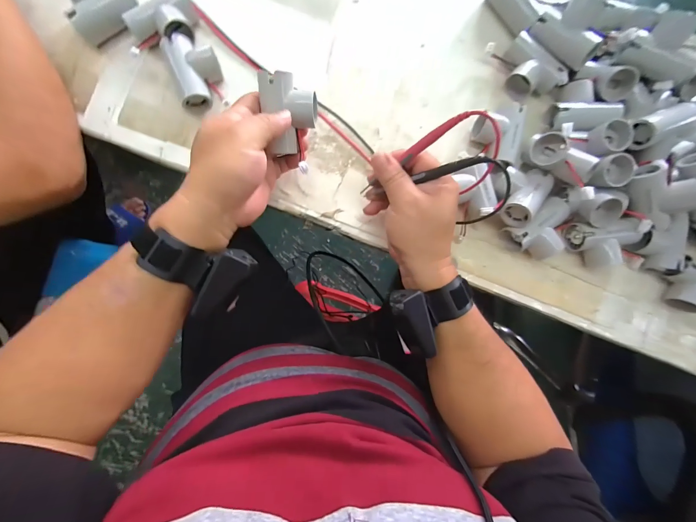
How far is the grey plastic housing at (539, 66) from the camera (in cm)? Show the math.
Opposite edges: (515, 37), (565, 84)
Actual span: about 8.4 cm
Apparent span = sqrt((565 - 515)^2 + (84 - 37)^2) = 69 px
Focal length: about 290 px
Depth = focal length * actual span / apparent span = 290 * 8.4 / 69 = 35.3 cm
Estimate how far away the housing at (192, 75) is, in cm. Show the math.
Opposite edges: (177, 32), (203, 105)
Actual span: about 8.9 cm
Apparent span = sqrt((203 - 177)^2 + (105 - 32)^2) = 77 px
Depth = focal length * actual span / apparent span = 290 * 8.9 / 77 = 33.5 cm
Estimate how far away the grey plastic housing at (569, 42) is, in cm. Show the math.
Opposite edges: (539, 17), (591, 58)
Actual span: about 7.6 cm
Apparent span = sqrt((591 - 539)^2 + (58 - 17)^2) = 66 px
Depth = focal length * actual span / apparent span = 290 * 7.6 / 66 = 33.4 cm
